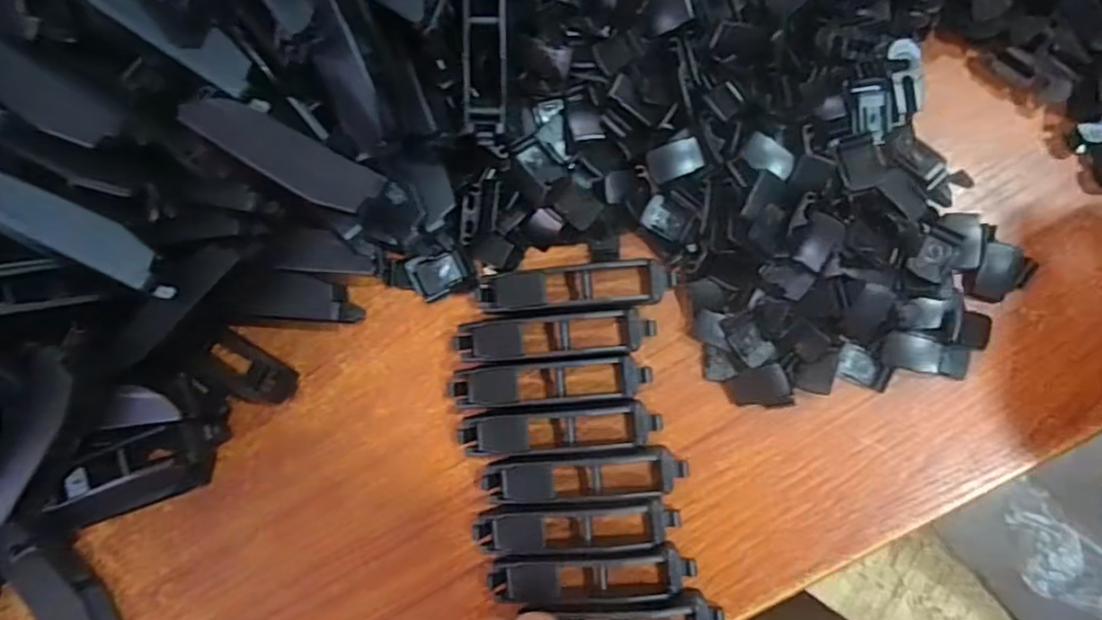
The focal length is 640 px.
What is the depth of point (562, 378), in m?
0.238
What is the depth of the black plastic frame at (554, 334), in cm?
24.9
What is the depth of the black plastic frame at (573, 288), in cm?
24.8
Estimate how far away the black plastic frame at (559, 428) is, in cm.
24.6
